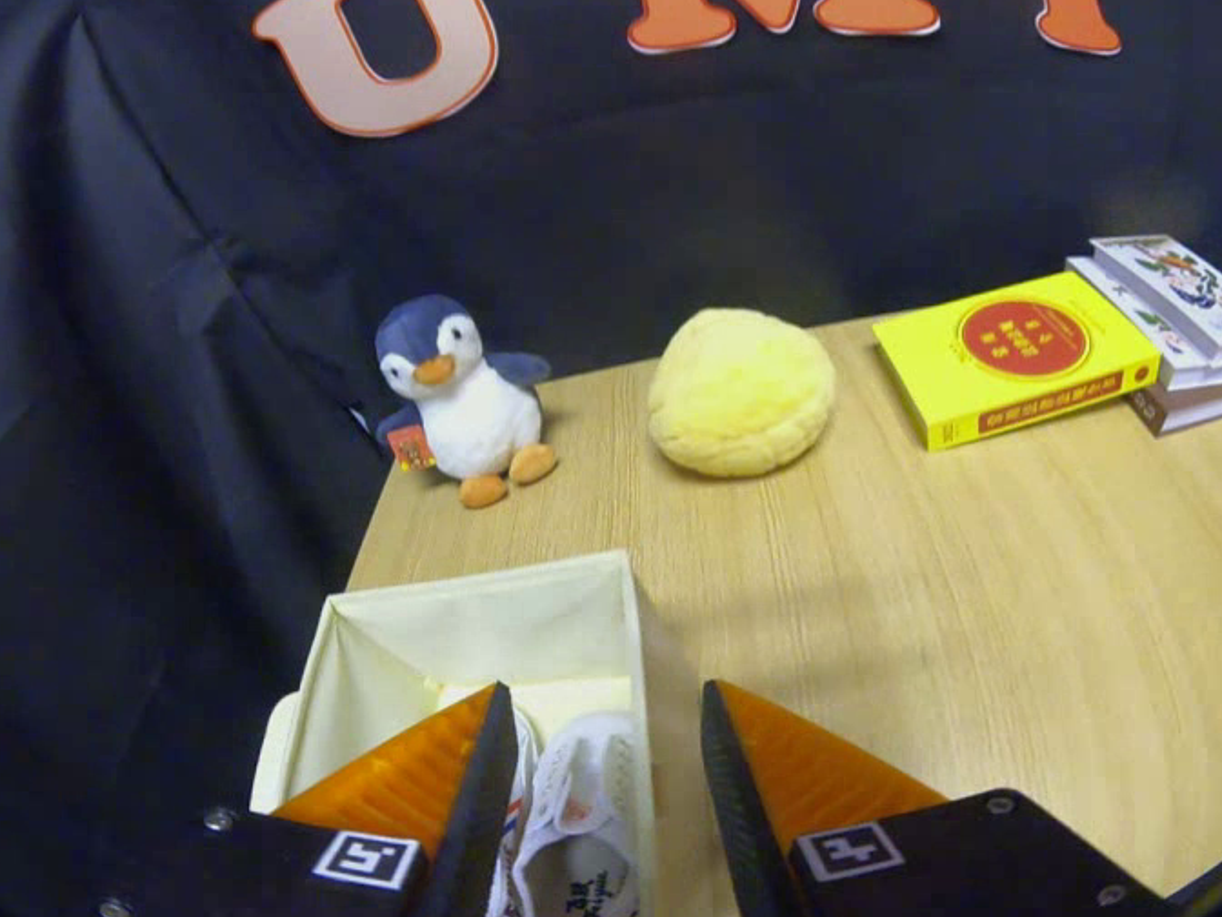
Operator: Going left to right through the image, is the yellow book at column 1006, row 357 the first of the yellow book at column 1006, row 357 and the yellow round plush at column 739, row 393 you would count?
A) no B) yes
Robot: A
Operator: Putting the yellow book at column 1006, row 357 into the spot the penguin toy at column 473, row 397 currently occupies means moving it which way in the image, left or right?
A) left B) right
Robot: A
